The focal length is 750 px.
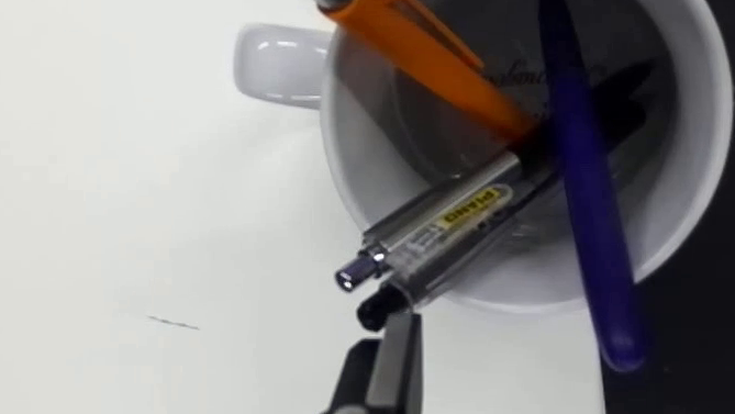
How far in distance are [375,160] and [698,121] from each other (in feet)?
0.246

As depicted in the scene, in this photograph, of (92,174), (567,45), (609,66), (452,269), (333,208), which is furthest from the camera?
(92,174)

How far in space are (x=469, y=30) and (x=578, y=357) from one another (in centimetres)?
12.3

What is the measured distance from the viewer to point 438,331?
278 millimetres

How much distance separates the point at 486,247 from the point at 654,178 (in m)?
0.053

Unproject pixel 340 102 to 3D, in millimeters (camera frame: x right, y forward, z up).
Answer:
(-5, 169, 23)

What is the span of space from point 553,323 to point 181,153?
0.491ft

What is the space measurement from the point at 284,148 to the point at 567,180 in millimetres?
133

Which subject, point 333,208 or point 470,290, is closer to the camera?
point 470,290

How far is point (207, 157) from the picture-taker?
287 millimetres

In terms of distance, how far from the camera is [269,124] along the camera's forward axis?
0.279 m

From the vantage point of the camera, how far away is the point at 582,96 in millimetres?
185

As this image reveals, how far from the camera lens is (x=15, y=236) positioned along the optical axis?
0.314m

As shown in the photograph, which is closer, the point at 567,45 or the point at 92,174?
the point at 567,45

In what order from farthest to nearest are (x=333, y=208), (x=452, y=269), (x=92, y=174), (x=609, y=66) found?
(x=92, y=174), (x=333, y=208), (x=609, y=66), (x=452, y=269)

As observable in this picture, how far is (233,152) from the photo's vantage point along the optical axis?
0.933 feet

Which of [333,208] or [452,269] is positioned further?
[333,208]

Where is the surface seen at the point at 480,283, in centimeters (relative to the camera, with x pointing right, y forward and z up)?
(2.7, 17.2, -1.8)

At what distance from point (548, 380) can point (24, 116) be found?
0.218 metres

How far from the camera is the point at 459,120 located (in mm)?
232

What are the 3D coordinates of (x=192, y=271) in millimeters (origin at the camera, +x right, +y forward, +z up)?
(-65, 298, -25)

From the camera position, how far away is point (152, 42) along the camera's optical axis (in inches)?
11.21

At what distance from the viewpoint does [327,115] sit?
16.7cm
